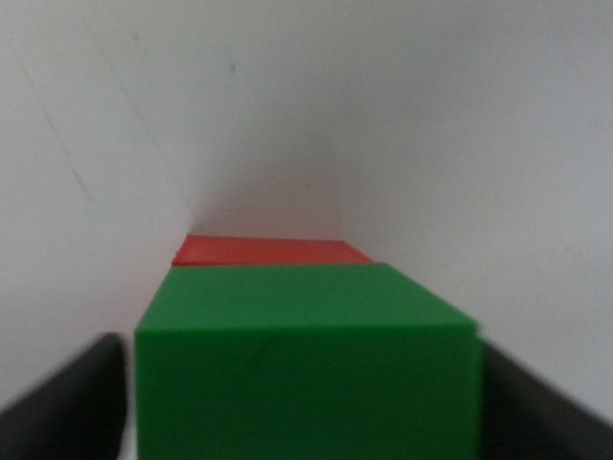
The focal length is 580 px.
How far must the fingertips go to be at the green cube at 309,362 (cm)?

about 3.4 cm

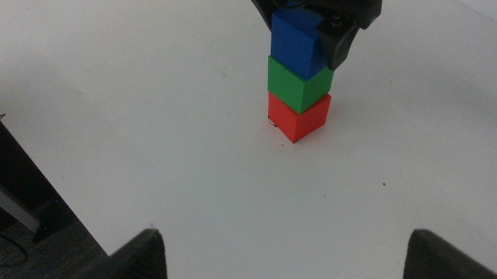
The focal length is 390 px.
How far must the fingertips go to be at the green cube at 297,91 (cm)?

about 29.0 cm

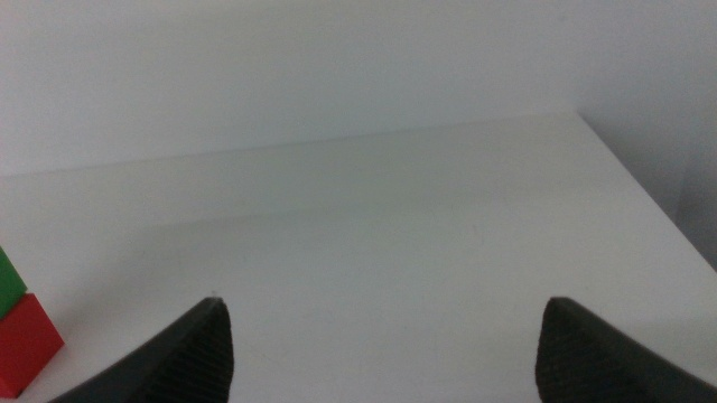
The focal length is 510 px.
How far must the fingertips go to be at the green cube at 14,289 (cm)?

about 32.7 cm

